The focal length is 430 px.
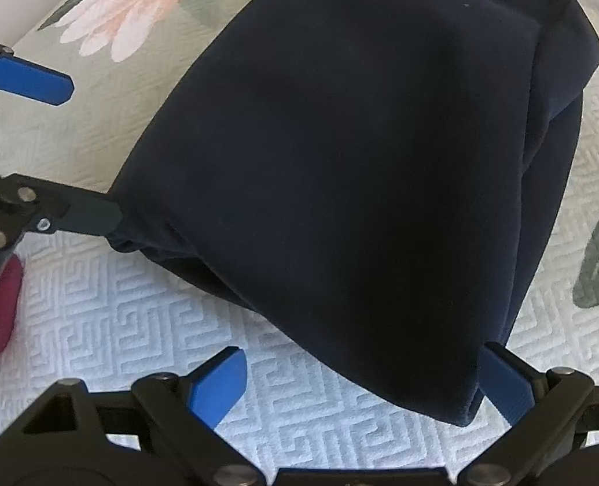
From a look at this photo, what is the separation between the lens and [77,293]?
245mm

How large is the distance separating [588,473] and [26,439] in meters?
0.094

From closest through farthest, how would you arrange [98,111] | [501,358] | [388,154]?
[501,358] → [388,154] → [98,111]

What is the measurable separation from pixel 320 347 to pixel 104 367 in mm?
138

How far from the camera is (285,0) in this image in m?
0.207

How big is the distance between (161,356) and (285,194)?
11.5 centimetres

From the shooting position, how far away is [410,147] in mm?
173

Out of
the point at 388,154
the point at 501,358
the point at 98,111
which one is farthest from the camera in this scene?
the point at 98,111

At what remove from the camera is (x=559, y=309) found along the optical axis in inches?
7.61

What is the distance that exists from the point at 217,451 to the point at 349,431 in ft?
0.472

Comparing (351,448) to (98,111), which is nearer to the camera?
(351,448)

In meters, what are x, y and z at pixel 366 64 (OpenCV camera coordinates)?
(0.029, -0.084, 0.187)

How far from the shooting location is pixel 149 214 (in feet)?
0.609

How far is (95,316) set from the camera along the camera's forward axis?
0.775 feet

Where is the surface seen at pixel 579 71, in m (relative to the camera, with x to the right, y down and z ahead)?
(0.145, -0.093, 0.179)

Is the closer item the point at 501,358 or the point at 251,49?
the point at 501,358

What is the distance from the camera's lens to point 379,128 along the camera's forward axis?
17.8 cm

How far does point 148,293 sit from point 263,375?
3.26 inches

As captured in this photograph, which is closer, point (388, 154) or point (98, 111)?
point (388, 154)

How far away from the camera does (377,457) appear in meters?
0.183

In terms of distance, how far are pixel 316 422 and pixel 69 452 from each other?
0.151 m

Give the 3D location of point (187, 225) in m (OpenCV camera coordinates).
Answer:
(-0.048, -0.008, 0.179)

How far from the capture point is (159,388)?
80 mm
